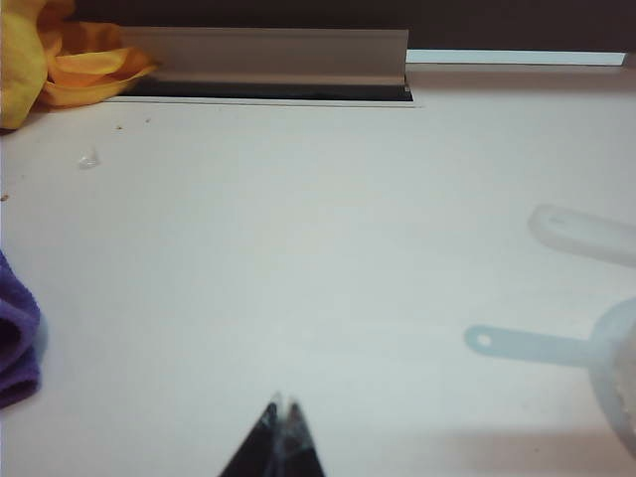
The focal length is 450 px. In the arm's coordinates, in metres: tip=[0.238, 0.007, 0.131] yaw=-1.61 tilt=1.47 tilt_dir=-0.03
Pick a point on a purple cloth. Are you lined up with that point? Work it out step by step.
Purple cloth: pixel (18, 308)
Where the gripper would land, going straight down: below the picture
Gap right in the picture ≈ -0.165 m
Gap up in the picture ≈ 0.126 m
Picture right, in the arm's axes = (cos(yaw), sin(yaw)) = (cos(-1.61), sin(-1.61)) = (-0.039, -0.999)
Picture up, in the arm's axes = (-sin(yaw), cos(yaw)) = (0.999, -0.039)
Move = gap right * picture right + gap up * picture up = -0.165 * (-0.039, -0.999) + 0.126 * (0.999, -0.039) = (0.132, 0.160) m
Target = tip + move = (0.238, 0.007) + (0.132, 0.160) = (0.370, 0.167) m
Distance to move = sqrt(0.132^2 + 0.160^2) = 0.207 m
Lined up (within 0.02 m)? 0.207 >= 0.02, so no
